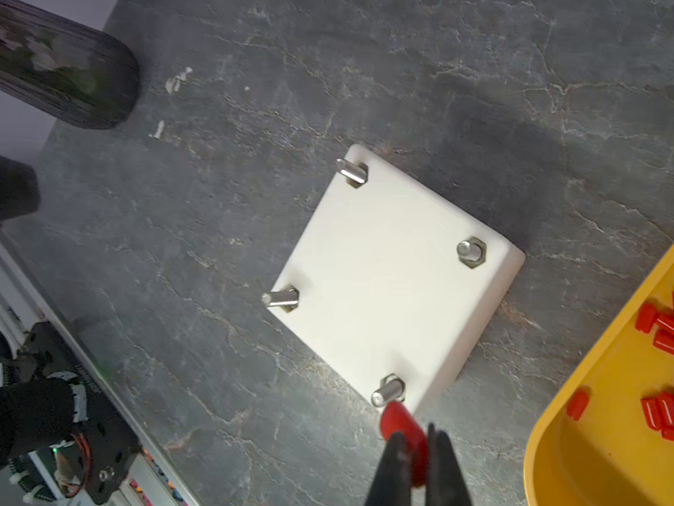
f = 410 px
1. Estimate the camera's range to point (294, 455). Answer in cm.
about 37.8 cm
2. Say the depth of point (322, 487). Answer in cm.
about 36.3 cm
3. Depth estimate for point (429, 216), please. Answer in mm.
about 216 mm
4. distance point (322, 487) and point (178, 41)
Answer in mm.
about 449 mm
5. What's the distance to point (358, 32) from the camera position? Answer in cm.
about 37.4 cm
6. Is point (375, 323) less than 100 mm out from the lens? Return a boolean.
false
